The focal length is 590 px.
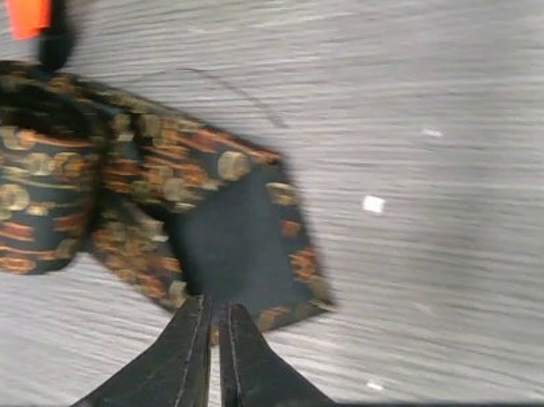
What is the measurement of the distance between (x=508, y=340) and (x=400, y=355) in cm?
3.4

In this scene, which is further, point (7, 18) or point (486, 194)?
point (7, 18)

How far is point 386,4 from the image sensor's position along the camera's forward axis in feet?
0.628

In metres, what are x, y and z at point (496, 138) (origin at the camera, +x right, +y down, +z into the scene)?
(0.065, -0.019, 0.178)

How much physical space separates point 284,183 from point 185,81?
0.199 ft

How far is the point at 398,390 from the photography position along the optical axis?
19.7cm

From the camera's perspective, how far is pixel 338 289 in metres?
0.206

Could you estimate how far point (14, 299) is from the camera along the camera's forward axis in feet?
0.983

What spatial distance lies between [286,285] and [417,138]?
0.067 m

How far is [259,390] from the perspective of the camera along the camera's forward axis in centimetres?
8.5

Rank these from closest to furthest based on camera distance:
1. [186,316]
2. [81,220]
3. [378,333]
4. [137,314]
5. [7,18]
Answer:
[186,316] → [378,333] → [81,220] → [137,314] → [7,18]

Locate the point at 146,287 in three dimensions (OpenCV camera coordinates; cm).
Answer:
(-5.4, 3.6, 24.2)

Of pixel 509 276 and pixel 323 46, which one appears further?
pixel 323 46

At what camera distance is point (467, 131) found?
0.182 m

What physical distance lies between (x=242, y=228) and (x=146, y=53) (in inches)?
3.36

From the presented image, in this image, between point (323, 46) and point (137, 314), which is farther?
point (137, 314)

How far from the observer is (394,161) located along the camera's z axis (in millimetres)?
193

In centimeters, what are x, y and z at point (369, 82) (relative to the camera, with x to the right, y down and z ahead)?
(3.1, -3.9, 19.6)

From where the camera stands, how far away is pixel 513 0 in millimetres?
174

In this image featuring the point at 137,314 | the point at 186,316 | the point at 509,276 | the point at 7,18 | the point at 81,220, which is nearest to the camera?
the point at 186,316

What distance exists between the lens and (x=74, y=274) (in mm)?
273

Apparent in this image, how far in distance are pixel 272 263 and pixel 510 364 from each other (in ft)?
0.275

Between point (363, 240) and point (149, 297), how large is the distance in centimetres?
9.6
